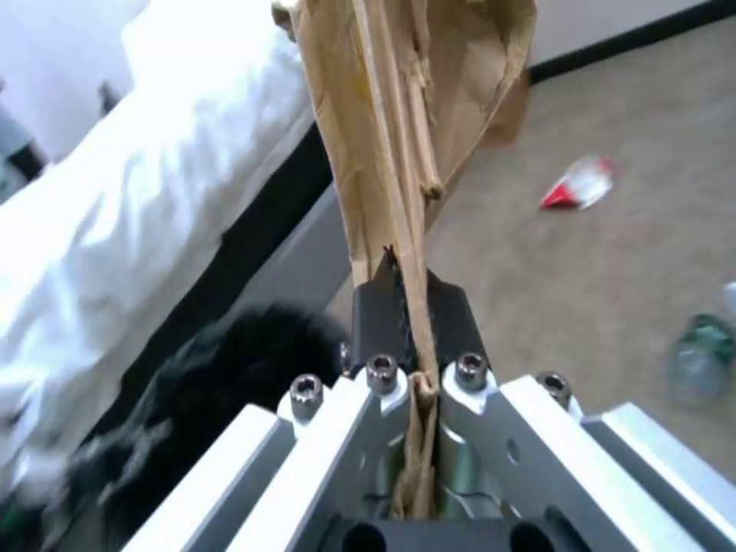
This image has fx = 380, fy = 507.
camera range to the scrap @ [399, 115]: 10.7 cm
depth reading for the spot at pixel [475, 215]: 101.5 cm
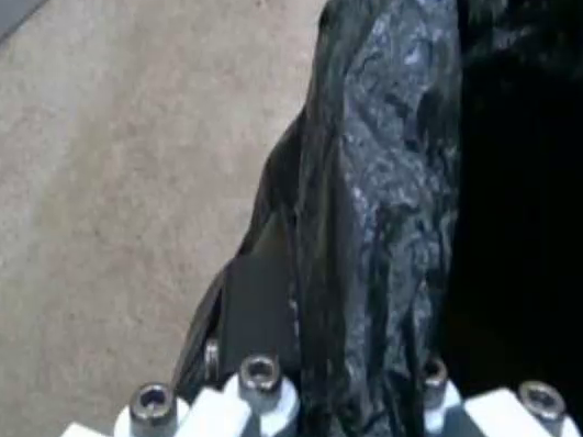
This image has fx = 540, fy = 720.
camera range to the black bag liner @ [380, 216]: 10.1 cm
depth reading for the spot at pixel [302, 429]: 9.3 cm
